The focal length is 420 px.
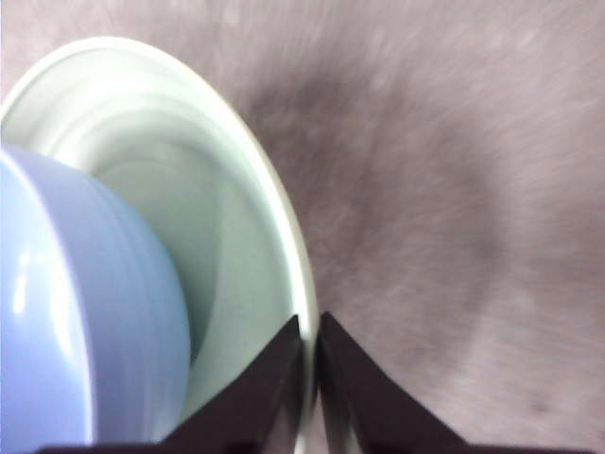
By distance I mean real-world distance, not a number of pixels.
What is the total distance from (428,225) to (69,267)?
0.488ft

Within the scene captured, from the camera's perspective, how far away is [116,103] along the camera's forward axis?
0.16 metres

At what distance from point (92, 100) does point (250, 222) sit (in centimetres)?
8.6

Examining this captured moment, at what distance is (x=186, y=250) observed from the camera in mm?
158

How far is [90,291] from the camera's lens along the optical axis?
10.1cm

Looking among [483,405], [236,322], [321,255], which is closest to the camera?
[236,322]

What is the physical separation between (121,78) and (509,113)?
0.533 ft

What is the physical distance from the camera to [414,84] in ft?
0.71

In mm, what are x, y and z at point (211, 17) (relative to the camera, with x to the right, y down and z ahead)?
(-69, -145, 298)

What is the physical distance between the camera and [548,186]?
17.9 cm

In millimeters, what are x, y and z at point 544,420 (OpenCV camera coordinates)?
(90, 74, 163)

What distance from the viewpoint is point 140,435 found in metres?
0.11

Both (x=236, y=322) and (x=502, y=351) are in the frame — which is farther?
(x=502, y=351)

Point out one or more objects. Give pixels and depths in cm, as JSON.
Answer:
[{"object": "bowl", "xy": [85, 312], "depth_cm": 9.8}]

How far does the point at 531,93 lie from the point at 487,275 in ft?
0.28

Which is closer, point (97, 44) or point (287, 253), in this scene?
point (287, 253)

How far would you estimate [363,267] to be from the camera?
0.680 feet

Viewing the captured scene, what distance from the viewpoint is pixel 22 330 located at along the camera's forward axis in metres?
0.18
